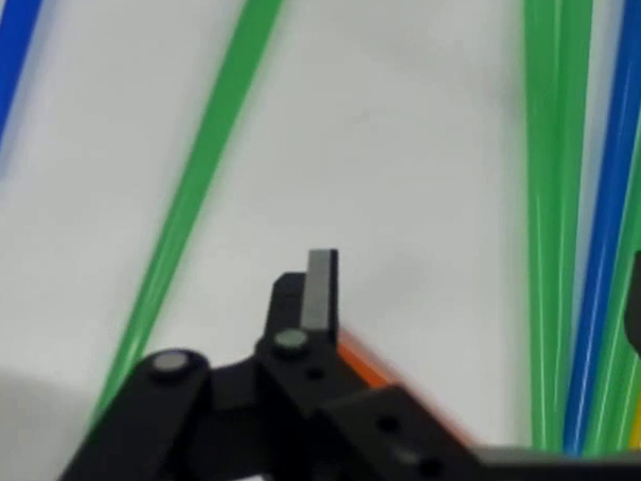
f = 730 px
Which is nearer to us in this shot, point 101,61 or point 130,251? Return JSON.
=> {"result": "point 101,61"}
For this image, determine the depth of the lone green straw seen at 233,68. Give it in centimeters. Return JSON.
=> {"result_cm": 19.0}
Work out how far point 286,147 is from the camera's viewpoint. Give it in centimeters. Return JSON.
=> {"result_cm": 20.3}
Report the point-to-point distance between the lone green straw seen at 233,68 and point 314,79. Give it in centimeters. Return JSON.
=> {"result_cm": 2.2}
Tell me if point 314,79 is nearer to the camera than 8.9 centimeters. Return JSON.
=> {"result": false}
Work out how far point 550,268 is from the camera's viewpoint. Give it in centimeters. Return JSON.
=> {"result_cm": 22.4}
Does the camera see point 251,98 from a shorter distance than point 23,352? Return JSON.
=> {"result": true}
